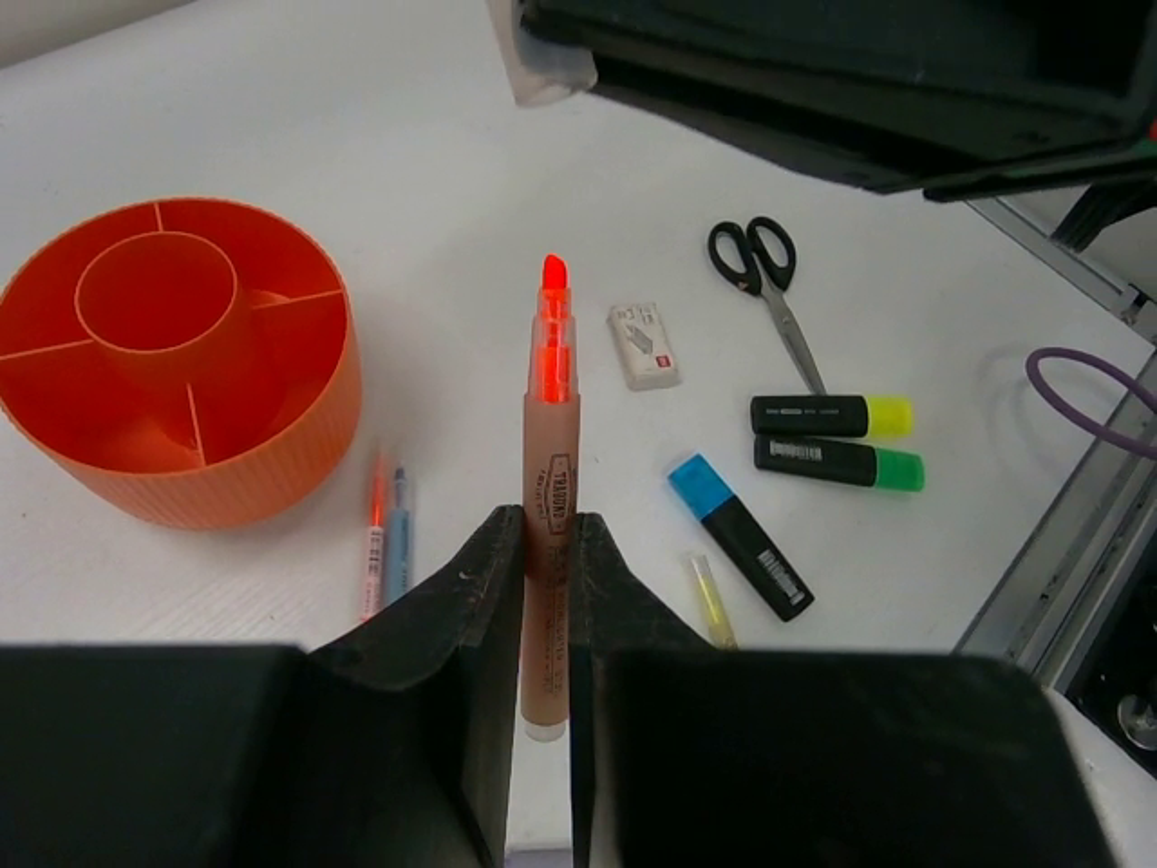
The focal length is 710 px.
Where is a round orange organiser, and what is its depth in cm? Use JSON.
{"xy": [199, 429], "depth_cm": 29.4}
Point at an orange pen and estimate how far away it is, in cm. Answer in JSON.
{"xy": [552, 389], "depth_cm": 12.9}
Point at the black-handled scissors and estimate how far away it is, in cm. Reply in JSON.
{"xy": [756, 263], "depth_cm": 50.1}
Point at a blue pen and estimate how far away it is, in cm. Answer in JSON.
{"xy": [400, 547], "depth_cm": 37.1}
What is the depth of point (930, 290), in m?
0.523
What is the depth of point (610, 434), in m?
0.428
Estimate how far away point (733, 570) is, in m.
0.402
